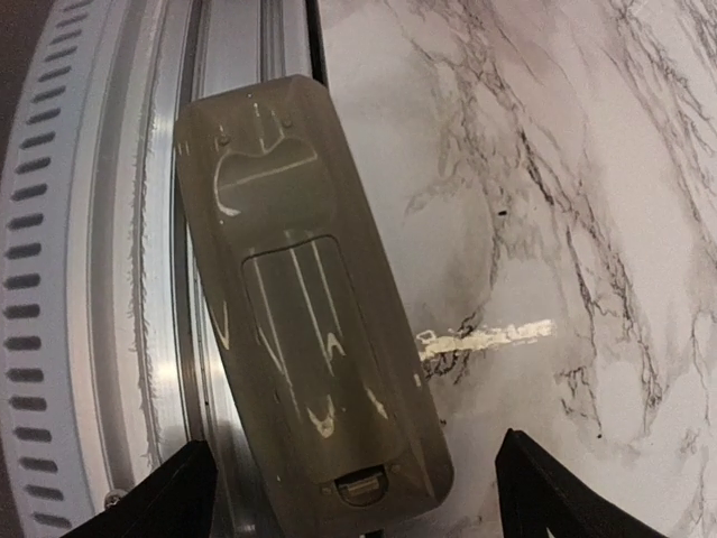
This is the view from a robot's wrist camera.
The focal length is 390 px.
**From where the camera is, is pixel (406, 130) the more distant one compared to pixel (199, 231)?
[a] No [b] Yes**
[b]

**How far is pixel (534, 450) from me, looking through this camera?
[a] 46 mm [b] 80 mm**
[b]

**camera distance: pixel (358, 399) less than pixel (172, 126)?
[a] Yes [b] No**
[a]

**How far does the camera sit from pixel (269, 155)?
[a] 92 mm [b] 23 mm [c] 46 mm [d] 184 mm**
[a]

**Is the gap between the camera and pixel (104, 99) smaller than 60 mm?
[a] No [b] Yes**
[a]

